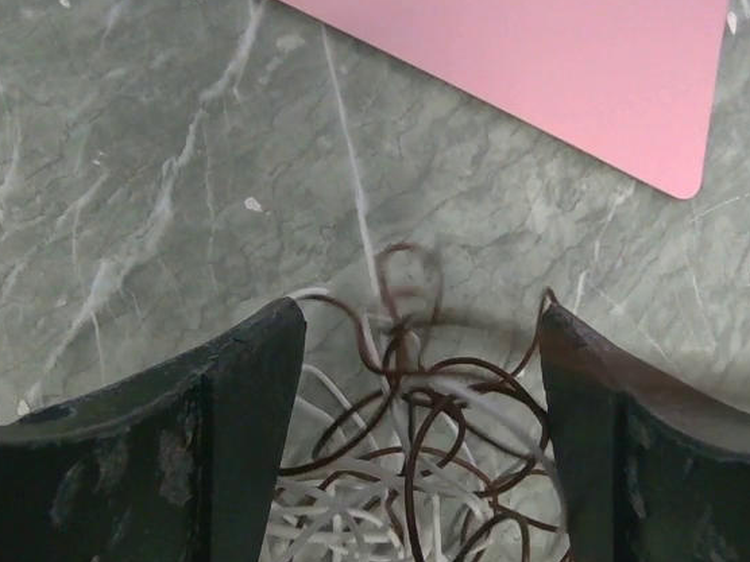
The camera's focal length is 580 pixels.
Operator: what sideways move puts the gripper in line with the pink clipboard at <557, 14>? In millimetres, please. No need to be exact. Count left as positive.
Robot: -50
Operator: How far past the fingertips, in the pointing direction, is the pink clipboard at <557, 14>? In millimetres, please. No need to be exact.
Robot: 138
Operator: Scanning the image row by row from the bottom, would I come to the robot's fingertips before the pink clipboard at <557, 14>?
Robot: yes
